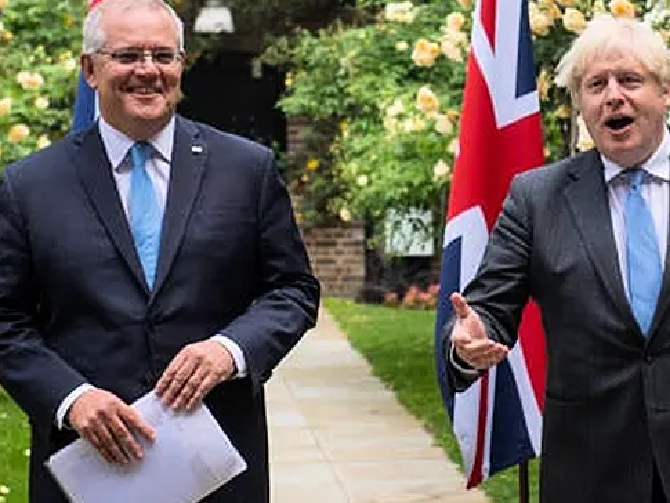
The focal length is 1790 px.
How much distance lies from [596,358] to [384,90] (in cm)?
854

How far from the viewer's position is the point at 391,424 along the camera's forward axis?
9093mm

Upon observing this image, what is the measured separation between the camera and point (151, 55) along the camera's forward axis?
3.05 metres

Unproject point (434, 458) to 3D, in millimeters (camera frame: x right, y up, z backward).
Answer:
(451, -934, -8116)

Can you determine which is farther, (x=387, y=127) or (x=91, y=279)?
(x=387, y=127)

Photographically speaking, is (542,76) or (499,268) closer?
(499,268)

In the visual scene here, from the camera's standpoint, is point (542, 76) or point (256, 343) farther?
point (542, 76)

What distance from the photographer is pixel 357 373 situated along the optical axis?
11.1 m

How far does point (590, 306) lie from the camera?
3.01 meters

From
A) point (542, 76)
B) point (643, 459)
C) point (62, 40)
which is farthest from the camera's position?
point (62, 40)

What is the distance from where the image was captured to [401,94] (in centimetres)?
1127

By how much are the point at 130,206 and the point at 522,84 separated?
2.37m

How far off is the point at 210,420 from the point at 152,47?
637mm

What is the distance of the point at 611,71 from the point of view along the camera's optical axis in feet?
9.87

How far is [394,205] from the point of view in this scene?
1345 centimetres

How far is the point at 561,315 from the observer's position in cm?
305

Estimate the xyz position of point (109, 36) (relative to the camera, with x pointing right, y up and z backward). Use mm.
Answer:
(-382, 365, -3052)

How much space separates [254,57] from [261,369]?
13698mm

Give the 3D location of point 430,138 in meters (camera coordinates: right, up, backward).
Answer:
(0.57, 0.67, -10.66)

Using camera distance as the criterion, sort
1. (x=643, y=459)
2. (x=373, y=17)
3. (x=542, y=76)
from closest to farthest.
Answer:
(x=643, y=459)
(x=542, y=76)
(x=373, y=17)

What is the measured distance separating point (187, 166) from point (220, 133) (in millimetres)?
175

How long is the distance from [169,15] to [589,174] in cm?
78

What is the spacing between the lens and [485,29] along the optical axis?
532 cm
